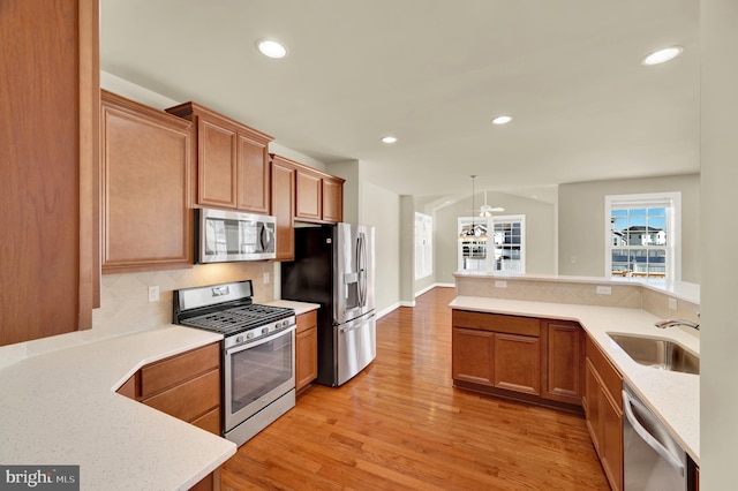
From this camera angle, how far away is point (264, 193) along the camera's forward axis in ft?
9.21

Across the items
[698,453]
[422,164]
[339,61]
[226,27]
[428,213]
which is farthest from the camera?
[428,213]

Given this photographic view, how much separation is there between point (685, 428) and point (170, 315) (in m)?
2.97

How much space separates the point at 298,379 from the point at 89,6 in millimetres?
2897

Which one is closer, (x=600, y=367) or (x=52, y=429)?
(x=52, y=429)

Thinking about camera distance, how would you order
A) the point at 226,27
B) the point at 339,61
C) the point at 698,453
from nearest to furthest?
1. the point at 698,453
2. the point at 226,27
3. the point at 339,61

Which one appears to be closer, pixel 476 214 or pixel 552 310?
pixel 552 310

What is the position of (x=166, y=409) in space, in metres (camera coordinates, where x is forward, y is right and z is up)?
(1.81, -1.19, -0.96)

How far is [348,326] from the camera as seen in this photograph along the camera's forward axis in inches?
132

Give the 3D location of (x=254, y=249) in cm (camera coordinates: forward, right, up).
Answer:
(264, -98, -3)

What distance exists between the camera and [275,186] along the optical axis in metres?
2.94

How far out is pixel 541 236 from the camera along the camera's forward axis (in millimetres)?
8867

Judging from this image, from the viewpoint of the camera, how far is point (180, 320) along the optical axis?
2371mm

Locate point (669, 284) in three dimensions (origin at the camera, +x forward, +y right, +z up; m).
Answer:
(2.76, 2.69, -0.35)

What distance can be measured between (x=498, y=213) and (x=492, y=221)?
0.97 ft

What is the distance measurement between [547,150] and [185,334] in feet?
13.4

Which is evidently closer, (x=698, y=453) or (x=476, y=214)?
(x=698, y=453)

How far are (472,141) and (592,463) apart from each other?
2.90 m

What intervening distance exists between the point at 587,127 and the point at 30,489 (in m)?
4.01

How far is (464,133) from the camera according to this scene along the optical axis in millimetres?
3068

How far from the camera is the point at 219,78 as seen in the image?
2.08 meters

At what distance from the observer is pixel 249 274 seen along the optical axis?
306 cm

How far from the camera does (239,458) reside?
2137mm
